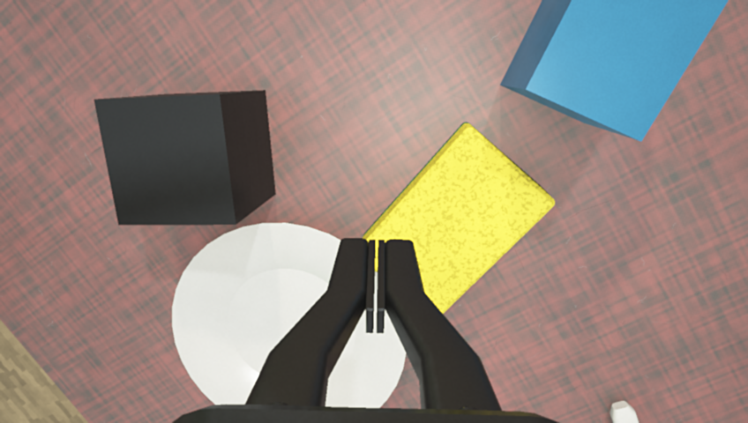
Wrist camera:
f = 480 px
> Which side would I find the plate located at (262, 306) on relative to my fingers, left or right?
Should be left.
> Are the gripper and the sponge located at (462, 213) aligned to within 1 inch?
No
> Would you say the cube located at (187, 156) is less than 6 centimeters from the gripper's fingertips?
No
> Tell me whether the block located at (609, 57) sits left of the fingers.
No
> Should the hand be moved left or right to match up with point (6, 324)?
Left.
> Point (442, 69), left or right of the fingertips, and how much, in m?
Something like 0.035 meters right.
